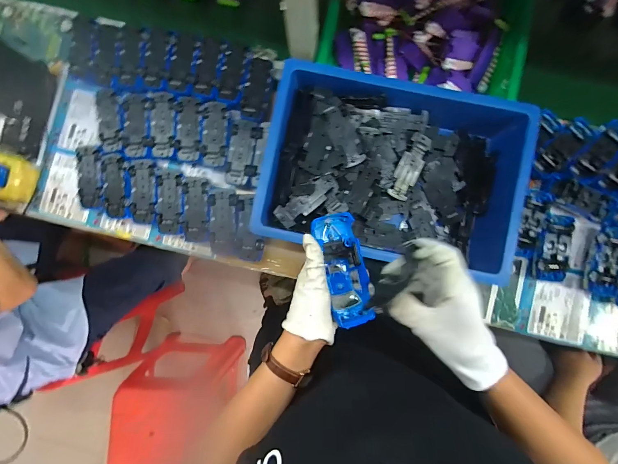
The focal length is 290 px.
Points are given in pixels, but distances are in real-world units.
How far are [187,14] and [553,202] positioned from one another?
852 mm

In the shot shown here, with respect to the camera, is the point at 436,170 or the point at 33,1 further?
the point at 33,1

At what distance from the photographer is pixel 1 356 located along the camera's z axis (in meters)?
0.630

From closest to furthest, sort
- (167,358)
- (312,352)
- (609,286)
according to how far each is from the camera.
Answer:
(312,352) → (609,286) → (167,358)

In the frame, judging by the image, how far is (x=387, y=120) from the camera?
570mm

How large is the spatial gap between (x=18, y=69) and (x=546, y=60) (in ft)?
3.794

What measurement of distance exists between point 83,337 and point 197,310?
0.580m

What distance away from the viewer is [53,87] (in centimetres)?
62.5

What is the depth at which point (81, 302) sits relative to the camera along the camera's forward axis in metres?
0.781

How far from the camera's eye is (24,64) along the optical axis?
588 millimetres

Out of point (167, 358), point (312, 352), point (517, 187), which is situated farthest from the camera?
point (167, 358)

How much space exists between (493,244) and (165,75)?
2.330ft

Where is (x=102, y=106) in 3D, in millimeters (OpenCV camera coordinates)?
(-427, -258, 605)

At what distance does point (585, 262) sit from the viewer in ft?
1.914

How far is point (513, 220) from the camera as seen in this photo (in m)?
0.494

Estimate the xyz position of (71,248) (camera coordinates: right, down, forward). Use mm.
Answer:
(-951, 65, 1169)

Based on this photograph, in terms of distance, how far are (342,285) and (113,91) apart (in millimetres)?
612

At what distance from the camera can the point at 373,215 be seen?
0.570m

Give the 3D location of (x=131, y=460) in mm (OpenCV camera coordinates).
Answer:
(-546, 704, 901)

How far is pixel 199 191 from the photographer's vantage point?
1.900 ft

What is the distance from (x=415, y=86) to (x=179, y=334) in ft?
4.338

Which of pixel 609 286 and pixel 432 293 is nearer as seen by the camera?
pixel 432 293

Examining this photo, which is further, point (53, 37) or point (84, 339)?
point (84, 339)
